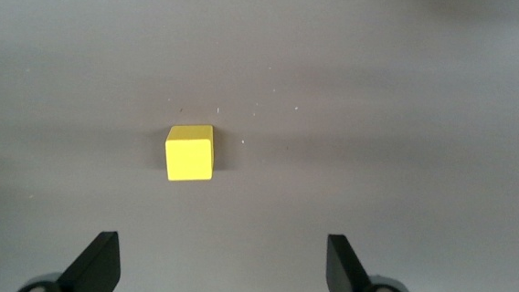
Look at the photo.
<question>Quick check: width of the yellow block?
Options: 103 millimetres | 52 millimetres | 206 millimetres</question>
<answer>52 millimetres</answer>
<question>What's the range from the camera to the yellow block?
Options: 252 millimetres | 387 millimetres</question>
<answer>387 millimetres</answer>
